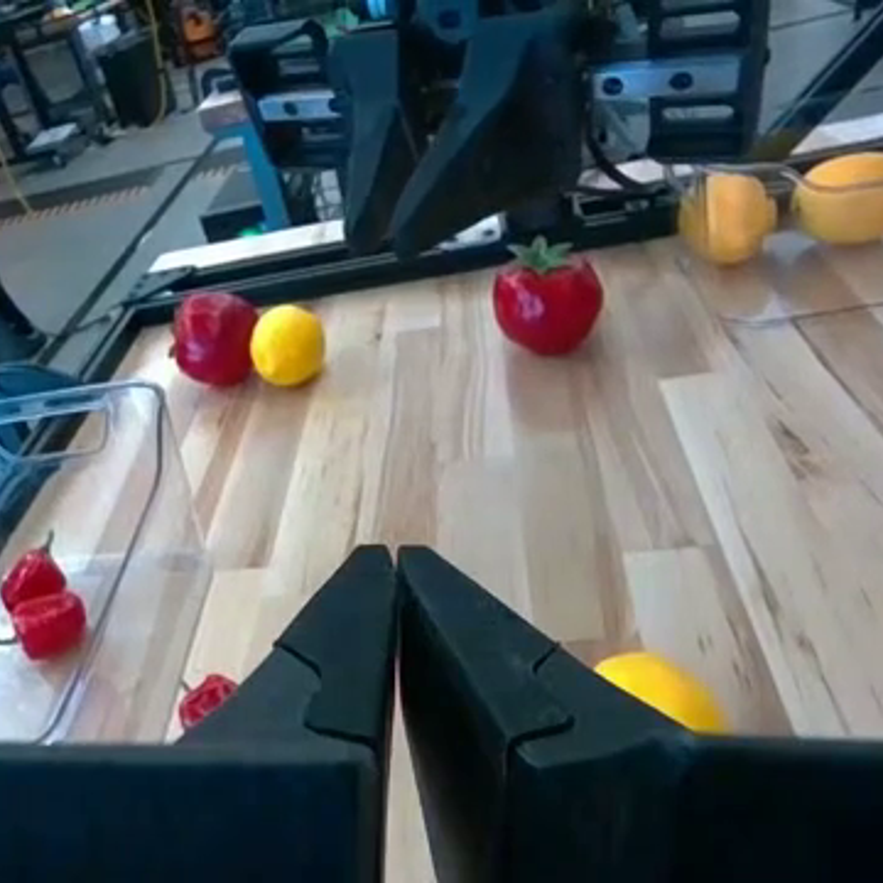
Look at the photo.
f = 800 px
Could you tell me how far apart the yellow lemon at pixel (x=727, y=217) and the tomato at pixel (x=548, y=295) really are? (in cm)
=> ~13.7 centimeters
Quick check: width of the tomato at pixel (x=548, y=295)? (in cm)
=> ~6.8 centimeters
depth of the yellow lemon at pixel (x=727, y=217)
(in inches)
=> ~20.2 inches
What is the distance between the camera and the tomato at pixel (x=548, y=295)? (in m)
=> ~0.493 meters
